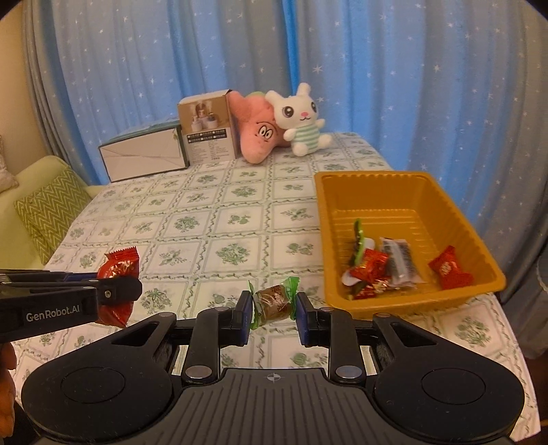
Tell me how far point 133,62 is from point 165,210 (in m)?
0.806

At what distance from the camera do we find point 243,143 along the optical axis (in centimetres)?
62.7

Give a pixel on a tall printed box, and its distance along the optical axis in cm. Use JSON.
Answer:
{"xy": [205, 131], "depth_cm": 62.6}

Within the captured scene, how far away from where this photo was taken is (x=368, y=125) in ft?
2.645

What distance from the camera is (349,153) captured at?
0.636 meters

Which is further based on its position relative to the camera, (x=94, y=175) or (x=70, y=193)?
(x=94, y=175)

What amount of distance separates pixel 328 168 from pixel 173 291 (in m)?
0.430

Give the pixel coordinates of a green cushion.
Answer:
(48, 212)

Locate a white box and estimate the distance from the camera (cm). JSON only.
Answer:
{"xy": [143, 157], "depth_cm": 64.1}

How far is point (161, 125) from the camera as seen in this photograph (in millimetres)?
634

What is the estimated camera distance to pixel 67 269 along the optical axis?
1.288ft

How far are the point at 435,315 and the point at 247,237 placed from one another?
30.1 cm

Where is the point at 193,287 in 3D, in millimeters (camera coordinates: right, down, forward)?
(-110, 71, 343)

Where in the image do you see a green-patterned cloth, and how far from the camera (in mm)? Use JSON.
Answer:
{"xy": [212, 219], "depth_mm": 462}

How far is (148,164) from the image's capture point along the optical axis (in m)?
0.655

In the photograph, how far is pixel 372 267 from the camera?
0.289 m

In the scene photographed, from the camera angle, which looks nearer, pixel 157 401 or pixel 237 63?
pixel 157 401

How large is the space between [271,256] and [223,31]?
2.699 feet

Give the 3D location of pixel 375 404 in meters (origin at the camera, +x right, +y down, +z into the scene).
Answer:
(0.023, 0.037, 0.045)

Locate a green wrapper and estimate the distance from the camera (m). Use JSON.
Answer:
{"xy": [274, 301], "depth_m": 0.141}

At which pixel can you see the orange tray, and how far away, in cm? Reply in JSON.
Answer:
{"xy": [404, 186], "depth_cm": 40.8}

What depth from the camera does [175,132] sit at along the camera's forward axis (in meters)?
0.604

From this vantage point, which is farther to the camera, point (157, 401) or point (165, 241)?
point (165, 241)
